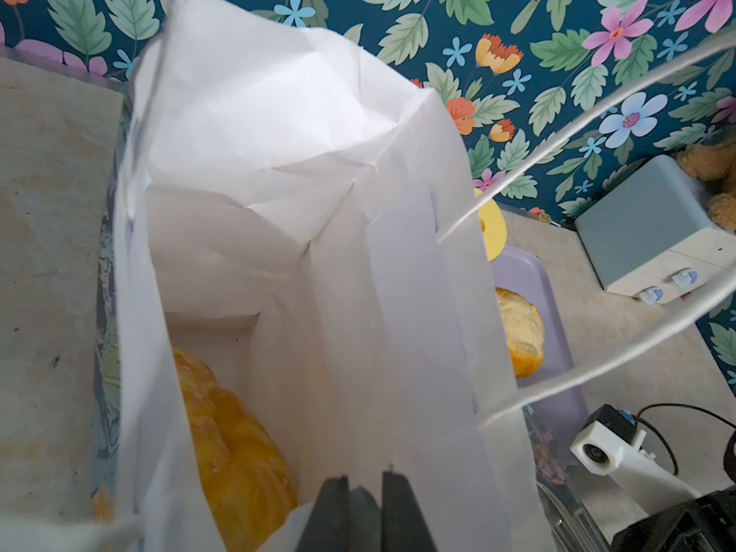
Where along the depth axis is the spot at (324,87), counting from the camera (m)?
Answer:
0.152m
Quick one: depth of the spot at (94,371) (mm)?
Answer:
301mm
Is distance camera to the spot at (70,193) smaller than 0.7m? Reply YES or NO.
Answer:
YES
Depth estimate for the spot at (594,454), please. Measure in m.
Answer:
0.347m
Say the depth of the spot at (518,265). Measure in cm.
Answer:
60.1cm
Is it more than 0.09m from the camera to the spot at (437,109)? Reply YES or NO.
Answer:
YES
